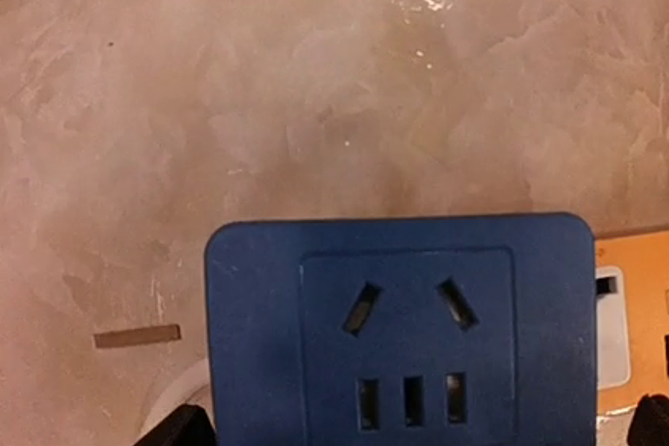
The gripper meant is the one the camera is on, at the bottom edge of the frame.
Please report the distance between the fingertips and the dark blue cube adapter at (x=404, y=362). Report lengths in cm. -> Looks like 2.9 cm.
